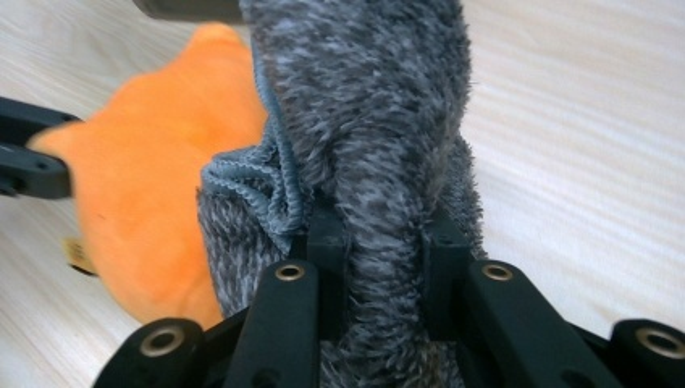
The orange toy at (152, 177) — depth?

~11.8 centimetres

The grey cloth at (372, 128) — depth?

~7.9 centimetres

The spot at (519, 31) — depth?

~26.0 centimetres

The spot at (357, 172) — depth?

~7.9 centimetres

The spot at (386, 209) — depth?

~7.7 centimetres

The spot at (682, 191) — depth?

~19.5 centimetres

